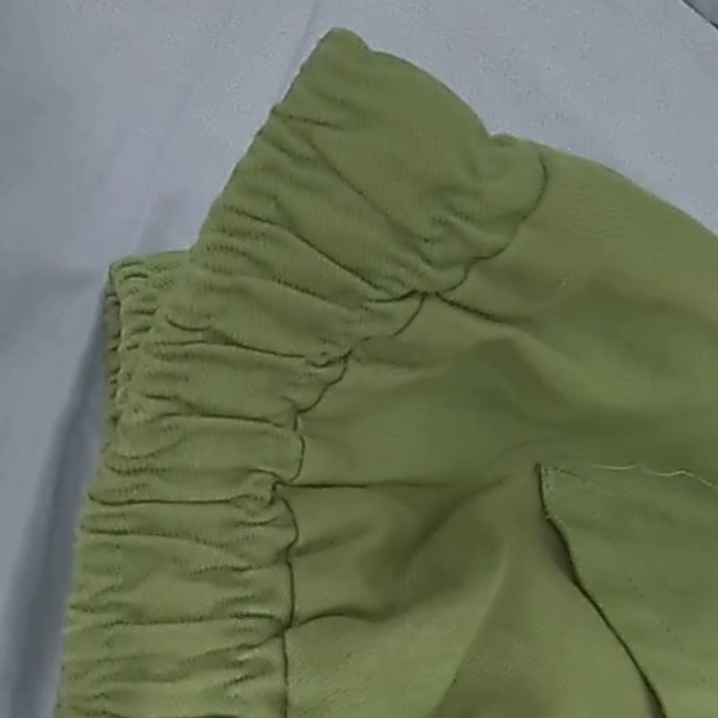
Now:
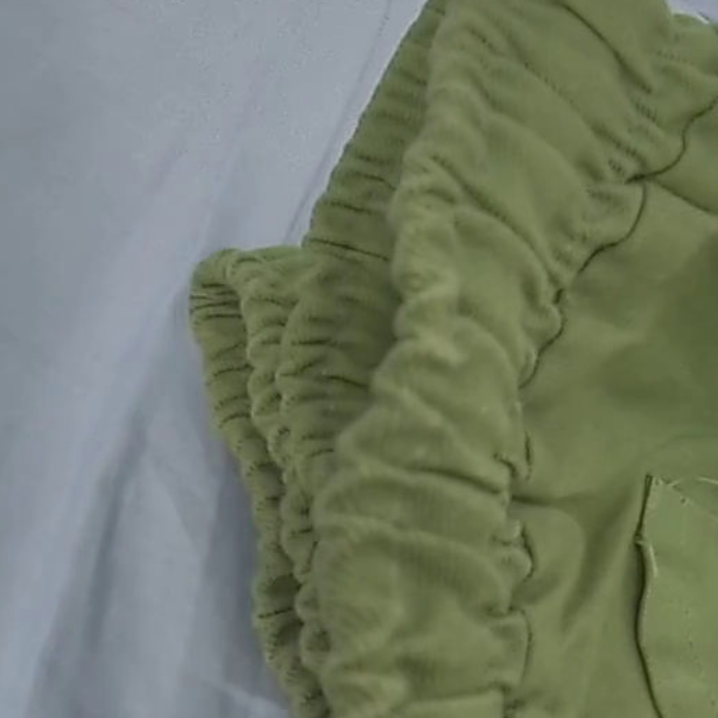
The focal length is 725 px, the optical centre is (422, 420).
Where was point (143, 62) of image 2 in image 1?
[88, 64]
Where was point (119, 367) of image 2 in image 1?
[76, 339]
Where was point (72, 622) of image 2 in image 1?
[42, 559]
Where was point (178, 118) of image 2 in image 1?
[121, 114]
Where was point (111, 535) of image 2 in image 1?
[73, 484]
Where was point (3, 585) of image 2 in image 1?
out of view
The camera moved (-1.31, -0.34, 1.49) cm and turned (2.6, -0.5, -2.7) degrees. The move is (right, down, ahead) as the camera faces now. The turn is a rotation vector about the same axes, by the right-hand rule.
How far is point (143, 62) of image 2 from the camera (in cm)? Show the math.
In image 1: (88, 64)
Lens distortion: too large to triangulate
Depth ~ 13.2 cm
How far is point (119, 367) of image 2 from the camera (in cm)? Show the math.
In image 1: (76, 339)
Lens distortion: too large to triangulate
Depth ~ 11.0 cm
